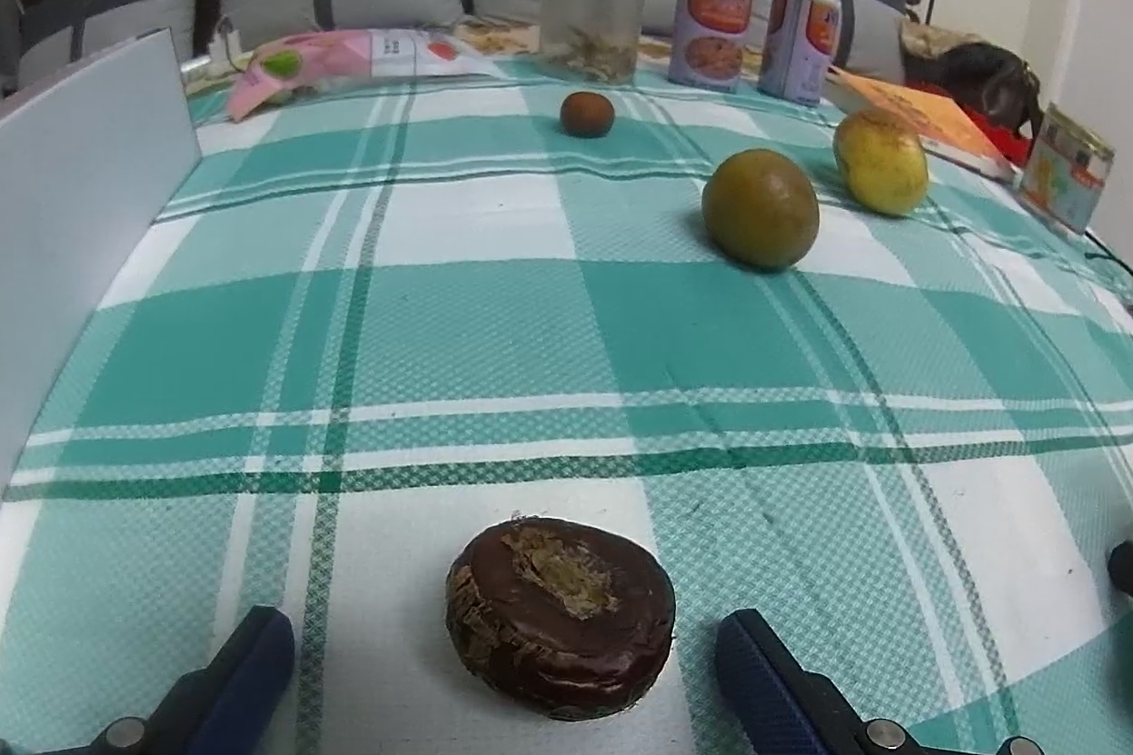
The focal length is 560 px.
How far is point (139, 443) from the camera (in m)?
0.148
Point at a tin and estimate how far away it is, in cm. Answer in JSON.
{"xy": [712, 14], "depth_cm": 32.1}
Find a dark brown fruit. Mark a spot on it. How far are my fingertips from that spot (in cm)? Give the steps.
Where the fingertips would meet: pixel (499, 608), depth ≈ 13.1 cm
Dark brown fruit: pixel (561, 613), depth ≈ 9.6 cm
Ahead = object depth - fingertip depth = 9.6 - 13.1 = -3.5 cm
Right of the fingertips ≈ 1.1 cm
Down from the fingertips ≈ -0.8 cm
Distance = √(ahead² + right² + down²) = √((-3.5)² + 1.1² + (-0.8)²) = 3.8 cm
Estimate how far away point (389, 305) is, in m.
0.184
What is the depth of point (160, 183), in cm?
24.4
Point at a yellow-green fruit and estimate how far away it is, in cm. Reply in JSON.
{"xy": [879, 153], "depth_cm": 21.6}
